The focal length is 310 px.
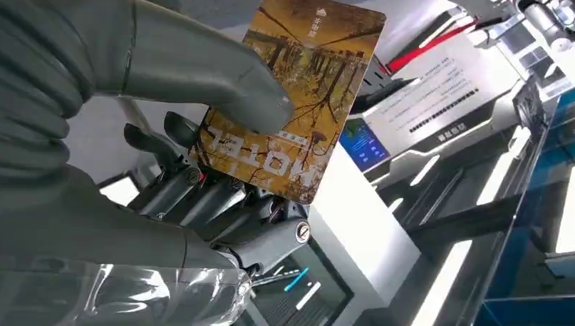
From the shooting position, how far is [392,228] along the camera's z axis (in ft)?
12.11

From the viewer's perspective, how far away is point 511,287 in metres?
2.15

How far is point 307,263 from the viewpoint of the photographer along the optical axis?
3.89 metres

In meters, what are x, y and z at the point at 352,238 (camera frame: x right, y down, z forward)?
(0.709, 0.830, 3.382)

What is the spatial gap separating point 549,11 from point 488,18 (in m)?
1.38

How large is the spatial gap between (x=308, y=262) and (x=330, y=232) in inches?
29.32

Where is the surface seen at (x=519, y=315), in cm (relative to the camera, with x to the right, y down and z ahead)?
(144.0, 94.7, 190.7)

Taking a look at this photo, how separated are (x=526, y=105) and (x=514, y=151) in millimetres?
712

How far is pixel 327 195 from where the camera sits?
3.46 m

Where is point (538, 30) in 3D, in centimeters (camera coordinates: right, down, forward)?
(136.5, -72.3, 167.6)

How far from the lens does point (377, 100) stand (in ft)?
4.15

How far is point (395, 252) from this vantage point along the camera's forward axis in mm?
3570

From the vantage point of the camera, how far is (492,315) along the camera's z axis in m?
2.02

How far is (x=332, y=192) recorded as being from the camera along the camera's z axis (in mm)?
3500

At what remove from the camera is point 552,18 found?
1.61 metres
